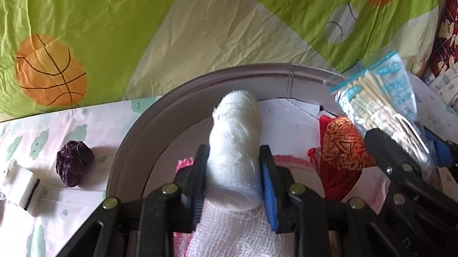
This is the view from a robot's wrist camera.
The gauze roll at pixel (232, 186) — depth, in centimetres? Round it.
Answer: It's 9 cm away.
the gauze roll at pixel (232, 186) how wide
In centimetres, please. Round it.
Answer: The gauze roll at pixel (232, 186): about 3 cm.
